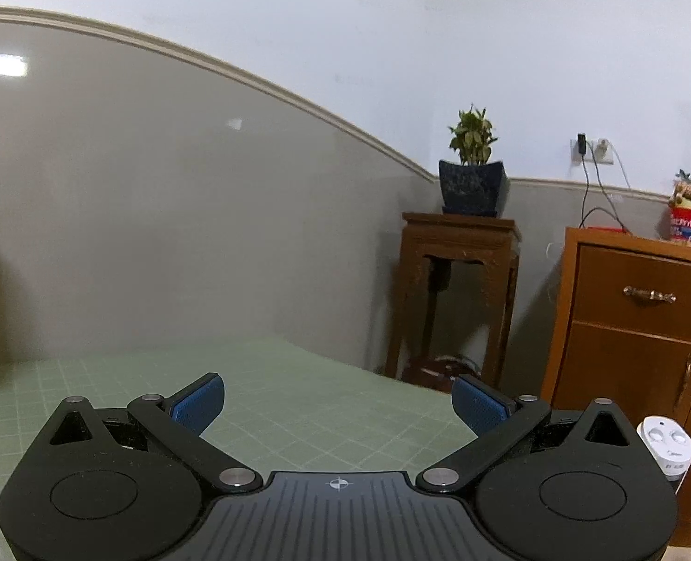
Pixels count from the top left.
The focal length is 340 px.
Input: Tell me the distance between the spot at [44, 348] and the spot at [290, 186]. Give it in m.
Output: 0.596 metres.
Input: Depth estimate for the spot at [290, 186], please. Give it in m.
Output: 0.759 metres.
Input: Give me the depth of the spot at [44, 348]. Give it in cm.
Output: 37.1 centimetres.
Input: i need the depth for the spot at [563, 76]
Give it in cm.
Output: 100.6 centimetres.
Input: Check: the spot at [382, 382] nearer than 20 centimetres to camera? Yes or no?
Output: No.
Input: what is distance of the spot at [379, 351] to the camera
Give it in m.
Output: 1.128 metres.
